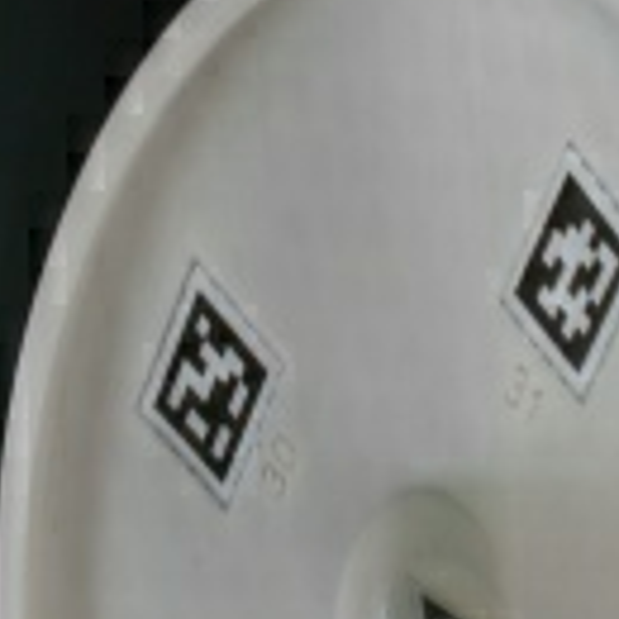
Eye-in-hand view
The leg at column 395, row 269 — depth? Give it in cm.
not found
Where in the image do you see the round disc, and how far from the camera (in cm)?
column 373, row 135, 18.0 centimetres
